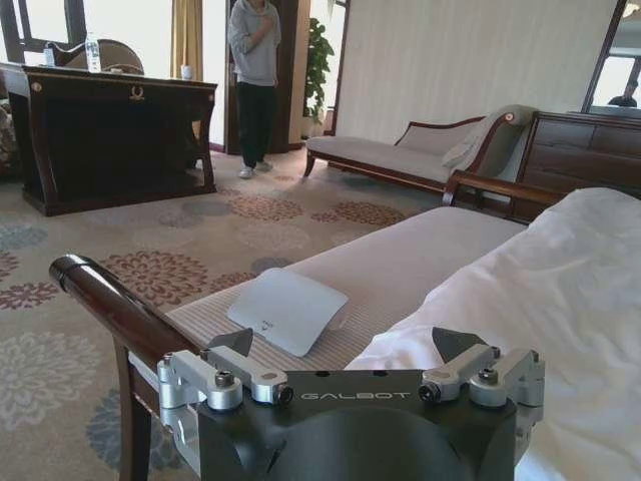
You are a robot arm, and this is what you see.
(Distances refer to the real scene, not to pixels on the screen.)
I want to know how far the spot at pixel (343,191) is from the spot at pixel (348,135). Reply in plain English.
The vector from the spot at pixel (343,191) to the spot at pixel (348,135) has a length of 111 centimetres.
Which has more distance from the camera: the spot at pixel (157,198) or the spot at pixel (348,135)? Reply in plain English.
Between the spot at pixel (348,135) and the spot at pixel (157,198), the greater distance from the camera belongs to the spot at pixel (348,135).
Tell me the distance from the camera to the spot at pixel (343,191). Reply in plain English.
The distance from the camera to the spot at pixel (343,191) comes out to 350 centimetres.
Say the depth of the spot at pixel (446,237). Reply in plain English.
The depth at the spot at pixel (446,237) is 132 centimetres.
